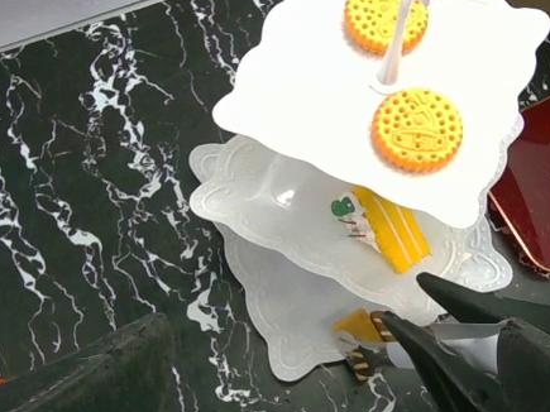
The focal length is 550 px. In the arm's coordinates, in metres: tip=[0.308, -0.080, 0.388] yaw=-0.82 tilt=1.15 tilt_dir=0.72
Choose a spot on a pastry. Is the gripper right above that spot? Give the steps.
Pastry: at (416, 127)
Going straight down, the gripper lands at: (304, 386)
Gap right in the picture: about 0.050 m
Gap up in the picture: about 0.121 m
Picture right, in the arm's axes = (cos(yaw), sin(yaw)) = (cos(-0.82), sin(-0.82)) = (0.682, -0.731)
Picture up, in the arm's axes = (-sin(yaw), cos(yaw)) = (0.731, 0.682)
Move = gap right * picture right + gap up * picture up = 0.050 * (0.682, -0.731) + 0.121 * (0.731, 0.682) = (0.123, 0.046) m
Target = tip + move = (0.308, -0.080) + (0.123, 0.046) = (0.431, -0.034) m
Distance to move = sqrt(0.123^2 + 0.046^2) = 0.131 m
Lined up (within 0.02 m)? 0.131 >= 0.02, so no
